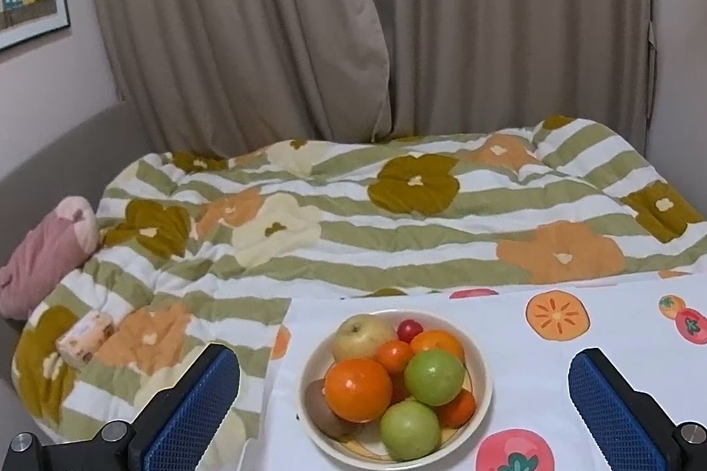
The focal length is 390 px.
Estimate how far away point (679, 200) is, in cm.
85.6
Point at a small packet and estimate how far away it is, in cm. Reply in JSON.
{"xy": [78, 345], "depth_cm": 58.7}
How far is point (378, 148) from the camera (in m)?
1.207
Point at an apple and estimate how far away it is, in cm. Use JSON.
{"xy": [361, 334], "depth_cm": 37.8}
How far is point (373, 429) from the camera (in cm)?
34.8
